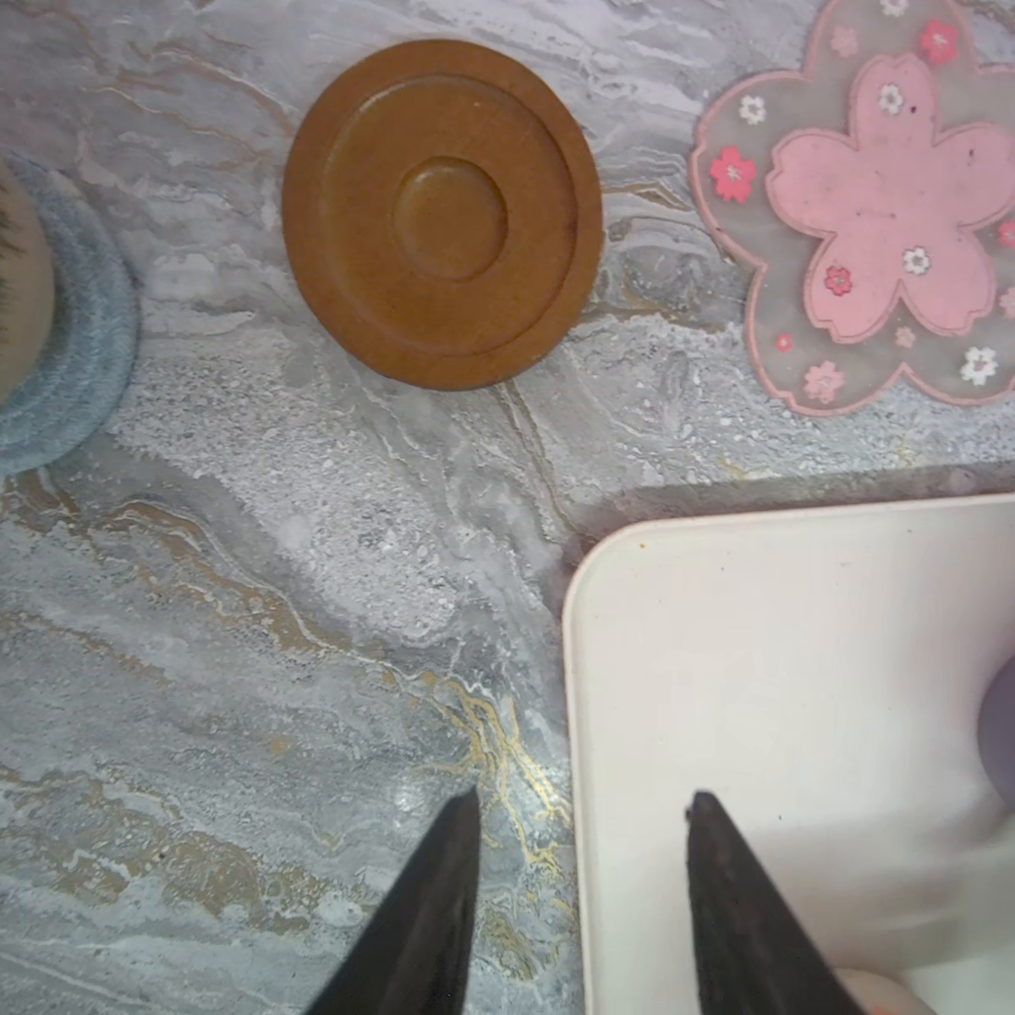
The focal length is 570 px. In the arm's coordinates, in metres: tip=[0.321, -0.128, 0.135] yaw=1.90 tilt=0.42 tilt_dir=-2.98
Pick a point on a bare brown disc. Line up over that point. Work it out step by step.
Bare brown disc: at (441, 229)
Going straight down, the gripper lands at: (552, 623)
Offset right in the picture ≈ -0.039 m
Offset up in the picture ≈ 0.134 m
Picture right, in the arm's axes = (cos(yaw), sin(yaw)) = (cos(1.90), sin(1.90)) = (-0.323, 0.946)
Picture up, in the arm's axes = (-sin(yaw), cos(yaw)) = (-0.946, -0.323)
Move = offset right * picture right + offset up * picture up = -0.039 * (-0.323, 0.946) + 0.134 * (-0.946, -0.323) = (-0.114, -0.080) m
Goal = tip + move = (0.321, -0.128) + (-0.114, -0.080) = (0.207, -0.208) m
Length of the move = sqrt((-0.114)^2 + (-0.080)^2) = 0.139 m
Lined up before the move (within 0.02 m)? 0.139 >= 0.02, so no
